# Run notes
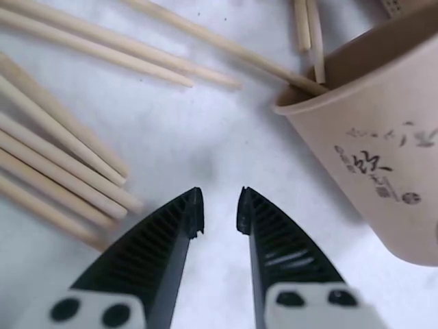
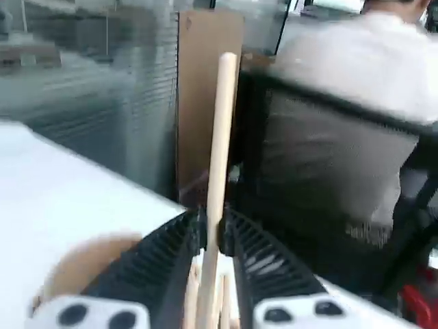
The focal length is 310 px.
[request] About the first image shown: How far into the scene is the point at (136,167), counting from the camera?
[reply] roughly 14.5 cm
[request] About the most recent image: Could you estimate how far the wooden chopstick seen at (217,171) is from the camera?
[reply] roughly 13.2 cm
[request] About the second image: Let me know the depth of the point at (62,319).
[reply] roughly 7.2 cm
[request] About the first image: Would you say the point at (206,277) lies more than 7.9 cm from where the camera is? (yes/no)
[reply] yes
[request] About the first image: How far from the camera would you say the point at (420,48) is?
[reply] roughly 8.2 cm
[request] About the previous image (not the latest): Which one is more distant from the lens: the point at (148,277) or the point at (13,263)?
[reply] the point at (13,263)
